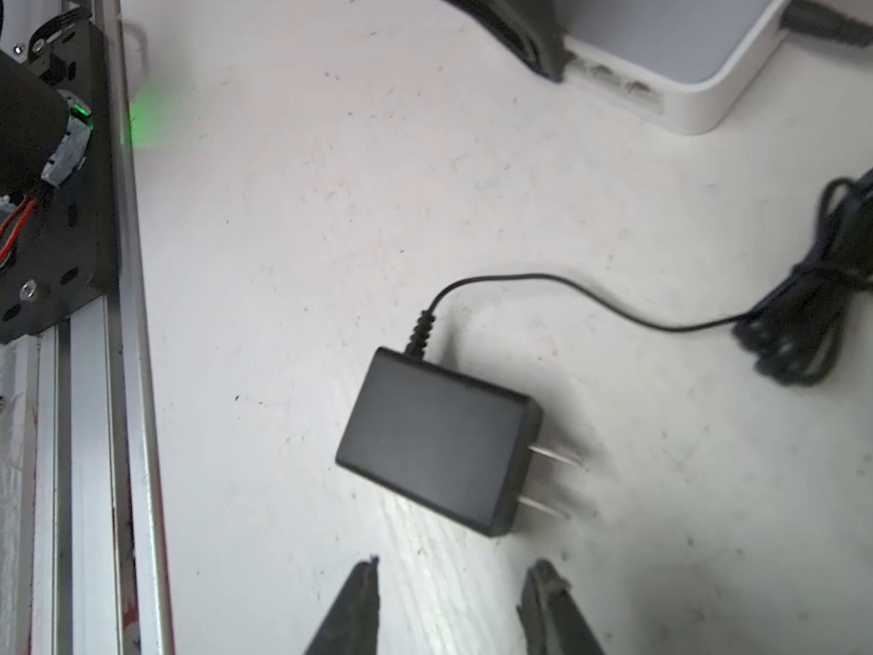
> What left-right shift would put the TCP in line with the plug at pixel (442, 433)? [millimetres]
left by 1 millimetre
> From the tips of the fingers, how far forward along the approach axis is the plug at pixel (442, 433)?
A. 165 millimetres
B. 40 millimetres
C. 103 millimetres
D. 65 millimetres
B. 40 millimetres
